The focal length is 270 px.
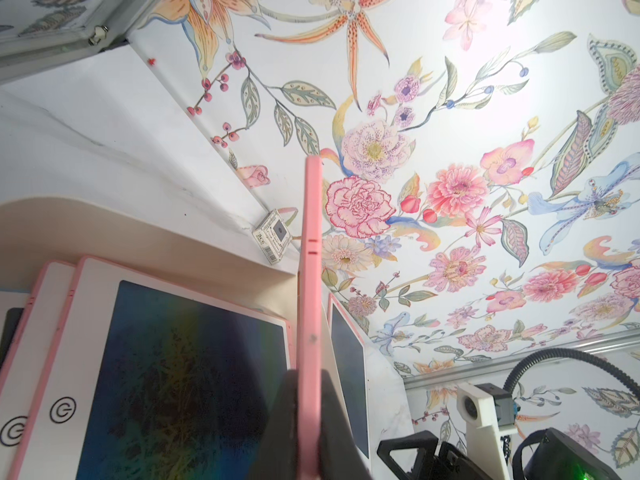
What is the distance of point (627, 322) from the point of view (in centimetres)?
80.5

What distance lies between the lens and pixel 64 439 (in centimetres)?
15.2

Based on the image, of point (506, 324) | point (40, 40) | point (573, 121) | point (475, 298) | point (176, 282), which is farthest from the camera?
point (506, 324)

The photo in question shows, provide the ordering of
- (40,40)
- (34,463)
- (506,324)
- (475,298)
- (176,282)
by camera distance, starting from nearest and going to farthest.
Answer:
(34,463), (176,282), (40,40), (475,298), (506,324)

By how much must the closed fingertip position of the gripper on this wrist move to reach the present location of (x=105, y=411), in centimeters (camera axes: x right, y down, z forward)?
(-13.8, 5.7, 7.6)

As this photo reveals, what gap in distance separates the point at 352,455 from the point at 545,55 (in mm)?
548

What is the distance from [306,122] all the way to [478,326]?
75.1 cm

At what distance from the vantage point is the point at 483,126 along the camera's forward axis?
0.459 m

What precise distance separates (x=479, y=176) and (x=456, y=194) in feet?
0.158

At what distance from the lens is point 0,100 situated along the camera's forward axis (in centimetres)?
19.5

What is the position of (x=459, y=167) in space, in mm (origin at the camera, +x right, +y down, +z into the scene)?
(256, -126, 505)

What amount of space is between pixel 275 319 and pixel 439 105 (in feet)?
1.323

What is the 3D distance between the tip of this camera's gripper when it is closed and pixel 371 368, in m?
0.702

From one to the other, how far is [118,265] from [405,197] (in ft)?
1.581

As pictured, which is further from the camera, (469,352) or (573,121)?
(469,352)

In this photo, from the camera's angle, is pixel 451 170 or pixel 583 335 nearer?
pixel 451 170

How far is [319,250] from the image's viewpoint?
0.082 m

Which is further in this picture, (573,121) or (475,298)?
(475,298)

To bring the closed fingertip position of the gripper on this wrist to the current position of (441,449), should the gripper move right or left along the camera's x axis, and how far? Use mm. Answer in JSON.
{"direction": "right", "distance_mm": 148}

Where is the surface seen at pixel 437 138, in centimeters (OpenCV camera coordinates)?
(20.1, -16.5, 47.0)

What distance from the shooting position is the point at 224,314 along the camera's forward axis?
0.296 metres

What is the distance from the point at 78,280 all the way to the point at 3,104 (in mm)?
147

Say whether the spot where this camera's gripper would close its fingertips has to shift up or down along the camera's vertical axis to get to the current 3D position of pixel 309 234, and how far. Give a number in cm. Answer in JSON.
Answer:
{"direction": "up", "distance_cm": 5.0}

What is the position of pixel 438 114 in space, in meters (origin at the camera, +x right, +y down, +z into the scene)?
(0.193, -0.193, 0.446)

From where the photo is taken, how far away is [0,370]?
0.468 feet

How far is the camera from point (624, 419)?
2.444ft

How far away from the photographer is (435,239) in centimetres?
61.3
